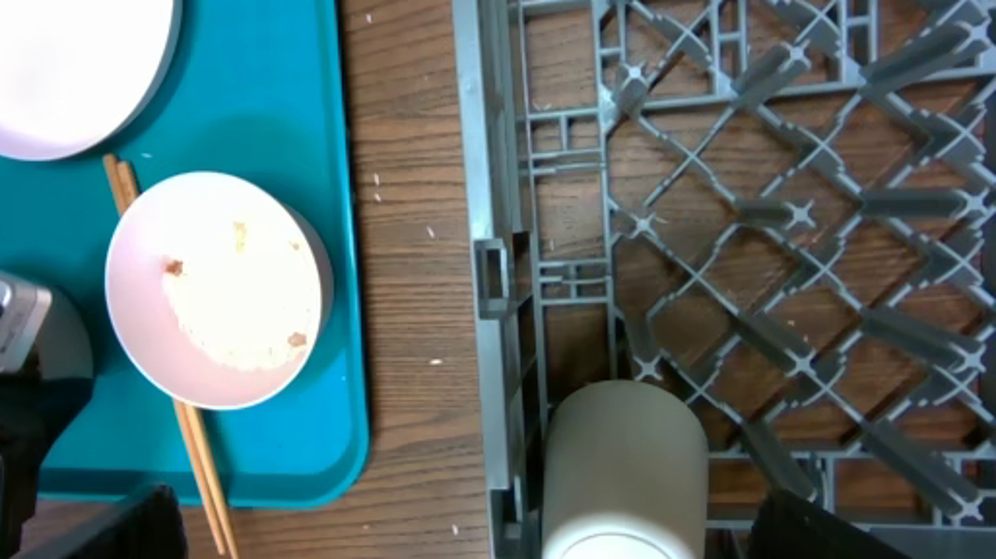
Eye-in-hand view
fingertip-to-pink bowl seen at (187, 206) lateral offset (cm): 14.7 left
the teal tray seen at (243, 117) L-R distance from jaws (cm): 12.4 left
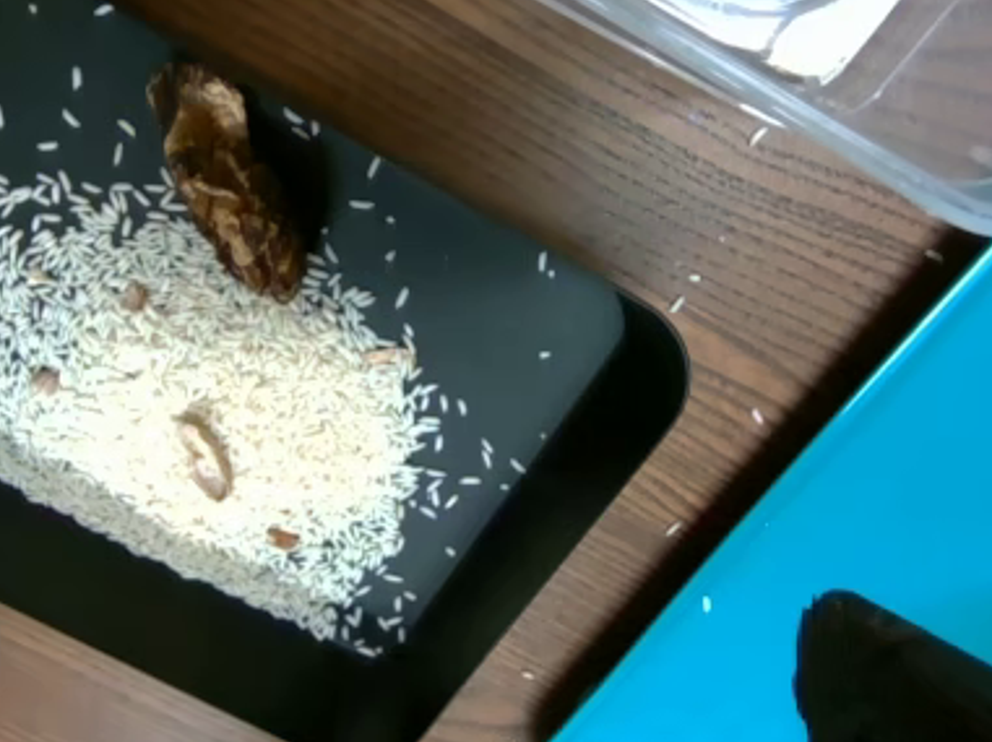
fingertip-to-teal tray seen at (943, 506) lateral offset (cm): 17.4 right
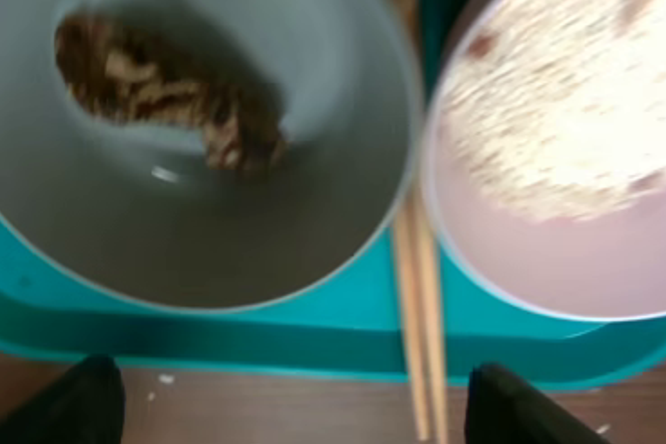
fingertip-to-pink bowl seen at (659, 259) lateral offset (cm): 11.5 right
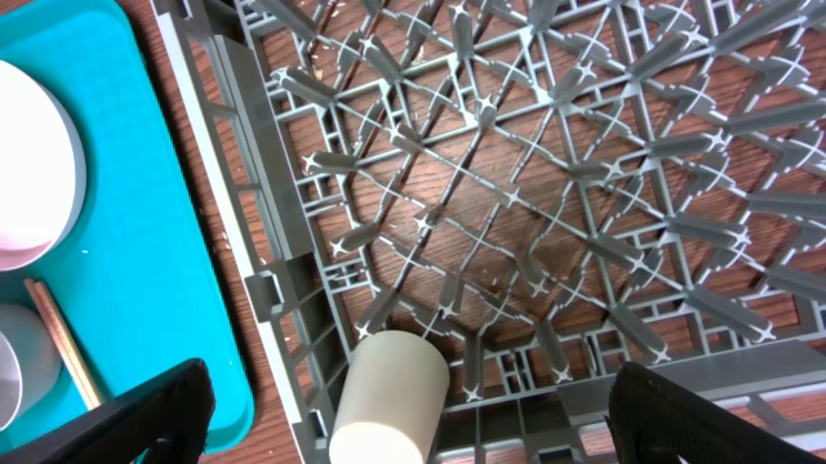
fingertip-to-teal tray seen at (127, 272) lateral offset (cm): 25.8 left
